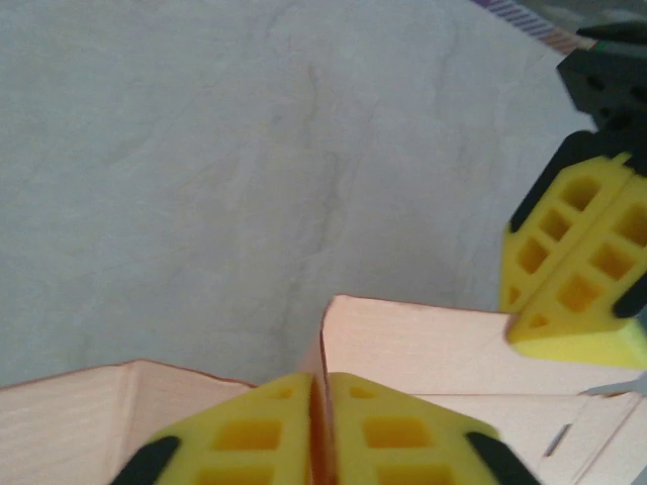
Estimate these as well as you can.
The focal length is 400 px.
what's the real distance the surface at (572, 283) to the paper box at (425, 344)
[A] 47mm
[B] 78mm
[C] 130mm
A

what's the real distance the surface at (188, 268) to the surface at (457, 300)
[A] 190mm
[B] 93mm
A

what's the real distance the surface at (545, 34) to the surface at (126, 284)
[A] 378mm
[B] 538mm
B

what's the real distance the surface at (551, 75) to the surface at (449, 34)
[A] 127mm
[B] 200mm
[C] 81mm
A

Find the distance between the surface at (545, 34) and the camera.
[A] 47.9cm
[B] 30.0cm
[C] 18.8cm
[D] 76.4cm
A

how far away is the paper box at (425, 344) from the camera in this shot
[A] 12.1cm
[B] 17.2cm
A

